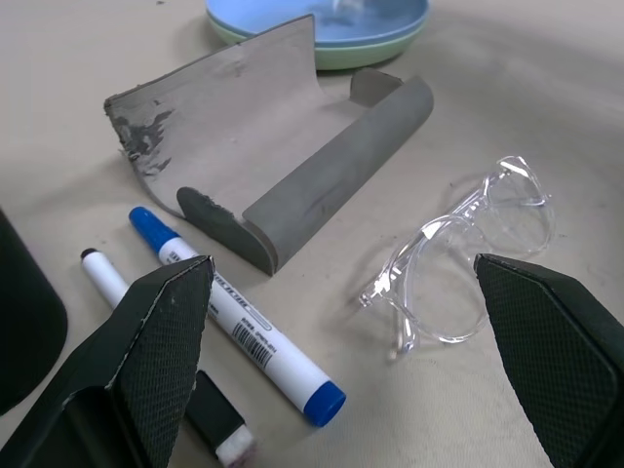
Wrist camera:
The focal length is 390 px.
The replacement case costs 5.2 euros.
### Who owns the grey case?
Can't tell from the photo.

### distance camera point (x=611, y=328)
6.2cm.

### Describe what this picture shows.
A gripper is over a pale table holding two markers, clear-framed glasses, an open grey case with a worn edge, and stacked blue and green dishes.

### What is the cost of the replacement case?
5.2 euros.

### So which is further, point (x=526, y=406) or point (x=419, y=442)?
Point (x=419, y=442).

### Let me know the depth of the pale green plate at pixel (x=328, y=54).
23.7cm.

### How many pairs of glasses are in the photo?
There is one pair of glasses.

